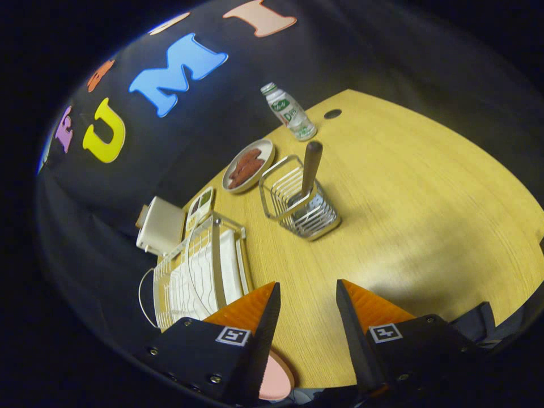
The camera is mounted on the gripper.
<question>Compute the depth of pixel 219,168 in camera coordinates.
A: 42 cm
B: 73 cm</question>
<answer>B</answer>
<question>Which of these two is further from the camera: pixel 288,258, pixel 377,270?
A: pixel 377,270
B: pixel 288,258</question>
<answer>B</answer>
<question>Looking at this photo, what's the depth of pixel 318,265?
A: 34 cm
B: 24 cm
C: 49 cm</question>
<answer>B</answer>
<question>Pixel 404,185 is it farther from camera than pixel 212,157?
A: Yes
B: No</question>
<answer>B</answer>
